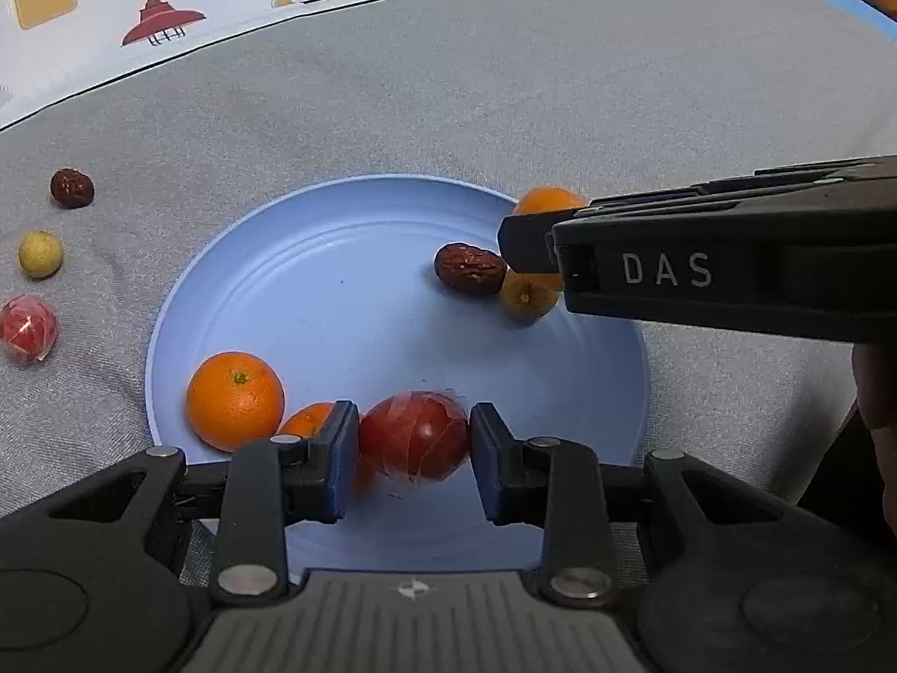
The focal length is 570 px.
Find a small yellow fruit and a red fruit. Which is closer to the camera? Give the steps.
Small yellow fruit: pixel (39, 252), depth ~ 25.7 cm
Red fruit: pixel (415, 437), depth ~ 14.6 cm
Depths: 14.6 < 25.7
Closer to the camera: red fruit
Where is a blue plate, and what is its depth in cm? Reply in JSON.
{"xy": [322, 282], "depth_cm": 26.6}
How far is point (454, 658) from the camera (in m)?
0.05
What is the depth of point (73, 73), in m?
0.41
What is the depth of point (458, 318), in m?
0.26
